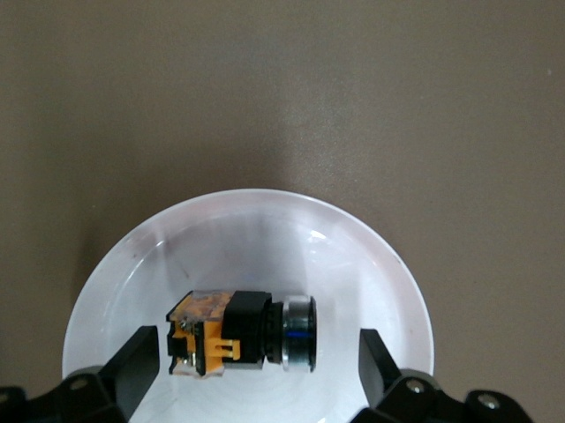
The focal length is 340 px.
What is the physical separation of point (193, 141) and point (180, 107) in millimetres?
18

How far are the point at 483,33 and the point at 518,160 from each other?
7.1 centimetres

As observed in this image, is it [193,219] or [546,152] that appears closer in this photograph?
[193,219]

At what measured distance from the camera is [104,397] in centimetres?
10.0

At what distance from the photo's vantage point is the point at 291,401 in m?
0.190

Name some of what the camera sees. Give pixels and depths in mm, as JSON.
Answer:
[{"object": "switch", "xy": [243, 333], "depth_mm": 149}, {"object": "pink plate", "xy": [248, 239], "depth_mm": 177}]

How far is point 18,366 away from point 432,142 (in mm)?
251

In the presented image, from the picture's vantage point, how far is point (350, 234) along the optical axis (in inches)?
6.85

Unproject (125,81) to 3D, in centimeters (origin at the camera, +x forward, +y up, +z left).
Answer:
(16.8, 6.5, 7.9)

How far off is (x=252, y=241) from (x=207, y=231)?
0.077 feet

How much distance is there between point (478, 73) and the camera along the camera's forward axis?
0.596 feet

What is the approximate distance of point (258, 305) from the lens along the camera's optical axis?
0.523 feet

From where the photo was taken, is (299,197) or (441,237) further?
(441,237)

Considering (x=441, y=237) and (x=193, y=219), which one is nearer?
(x=193, y=219)

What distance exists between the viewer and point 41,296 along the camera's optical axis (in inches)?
6.96

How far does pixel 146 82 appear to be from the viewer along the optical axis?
0.169 metres

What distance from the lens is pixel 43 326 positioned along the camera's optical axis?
17.9 centimetres

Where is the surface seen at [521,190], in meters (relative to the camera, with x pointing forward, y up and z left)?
(0.191, 0.012, -0.133)
